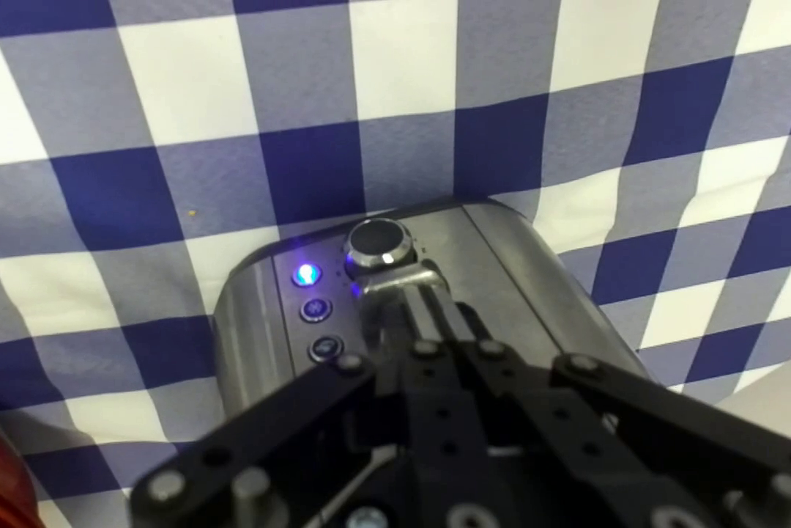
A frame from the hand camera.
<question>depth of the round knob
A rough figure will do.</question>
<answer>About 0.19 meters</answer>
<question>Tell me if the round knob would slide into a 0.012 meters opening without touching the sides. Write 1 for yes and 0 for no.</question>
<answer>0</answer>
